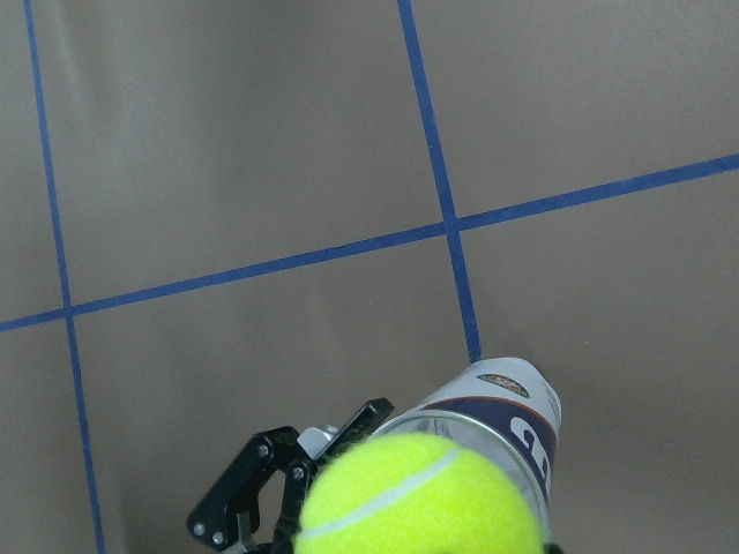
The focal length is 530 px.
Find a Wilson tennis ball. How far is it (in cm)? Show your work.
Pixel: (413, 493)
Endpoints: (310, 493), (519, 493)
Apparent size = 519 - 310 = 209 px
Physical size ≈ 5.4 cm
Depth = focal length * physical size / apparent size = 530 * 5.4 / 209 = 13.7 cm
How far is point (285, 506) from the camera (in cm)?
21.1
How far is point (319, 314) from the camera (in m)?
0.449
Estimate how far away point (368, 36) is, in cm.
43.4
